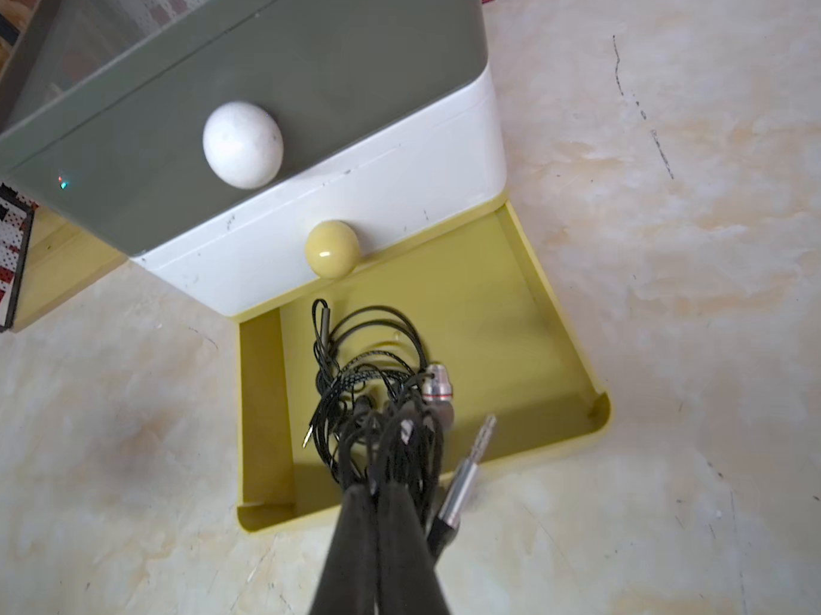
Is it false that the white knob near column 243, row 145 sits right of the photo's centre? Yes.
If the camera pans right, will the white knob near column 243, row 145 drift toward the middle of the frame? No.
